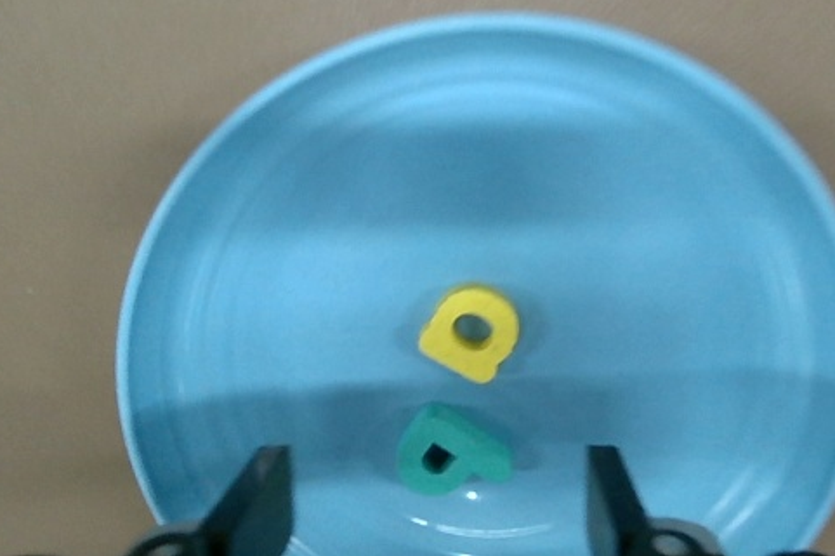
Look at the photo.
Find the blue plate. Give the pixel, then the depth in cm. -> (x=268, y=195), 17 cm
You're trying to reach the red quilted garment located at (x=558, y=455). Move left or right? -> I can't spot any red quilted garment.
